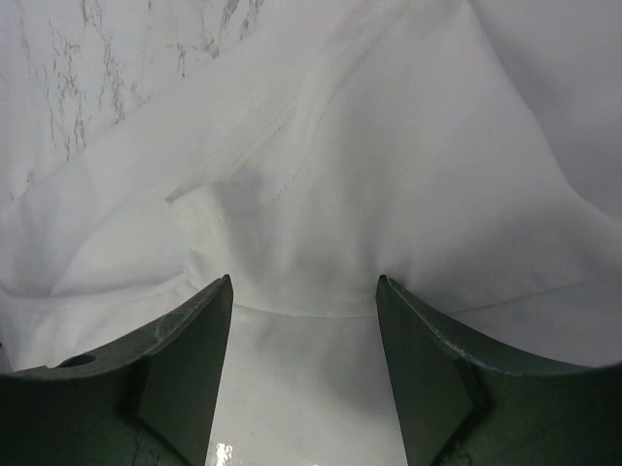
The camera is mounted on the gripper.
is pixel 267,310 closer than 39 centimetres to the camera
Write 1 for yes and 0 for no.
1
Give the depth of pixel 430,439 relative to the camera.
Around 8.8 centimetres.
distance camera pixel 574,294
Around 11.6 centimetres.
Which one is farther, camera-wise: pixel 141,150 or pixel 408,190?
Pixel 141,150.
